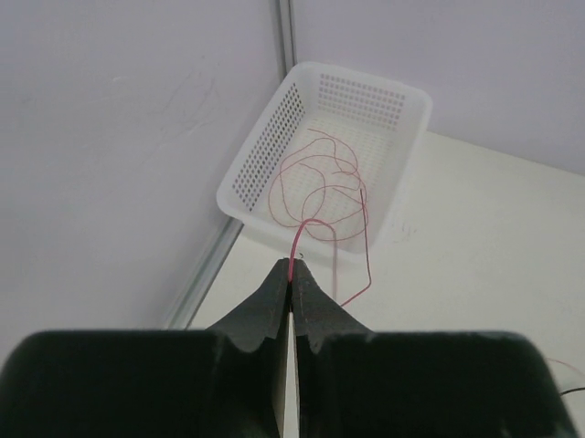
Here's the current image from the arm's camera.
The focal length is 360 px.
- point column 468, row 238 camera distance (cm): 61.1
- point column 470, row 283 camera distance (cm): 57.7
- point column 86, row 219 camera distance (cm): 37.7
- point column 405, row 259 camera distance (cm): 60.3
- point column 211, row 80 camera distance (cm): 49.6
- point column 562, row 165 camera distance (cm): 64.8
